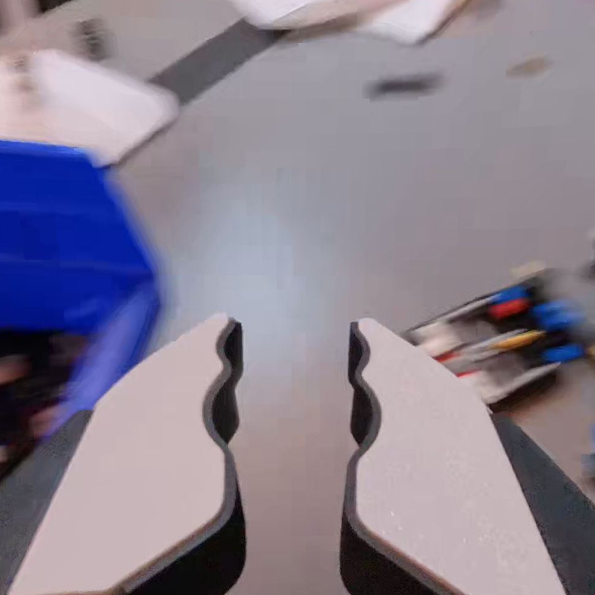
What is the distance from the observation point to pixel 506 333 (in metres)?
0.245

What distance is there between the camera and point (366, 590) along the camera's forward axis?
6.8cm

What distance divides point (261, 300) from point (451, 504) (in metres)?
0.204

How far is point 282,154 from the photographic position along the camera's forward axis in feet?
1.136

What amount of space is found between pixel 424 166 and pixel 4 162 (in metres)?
0.246

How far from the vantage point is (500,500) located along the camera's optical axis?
0.072 m

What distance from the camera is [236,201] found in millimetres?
318

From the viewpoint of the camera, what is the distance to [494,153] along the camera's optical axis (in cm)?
34.5

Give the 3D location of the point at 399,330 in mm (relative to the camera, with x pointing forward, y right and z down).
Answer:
(256, 53, 19)

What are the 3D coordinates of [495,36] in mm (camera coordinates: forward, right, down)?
(438, 164, -211)

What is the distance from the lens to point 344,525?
70mm

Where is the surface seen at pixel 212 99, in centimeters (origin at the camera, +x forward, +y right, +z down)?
(38.7, -6.2, -14.3)

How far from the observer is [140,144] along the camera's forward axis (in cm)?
35.4

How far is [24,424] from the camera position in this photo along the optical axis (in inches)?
8.47
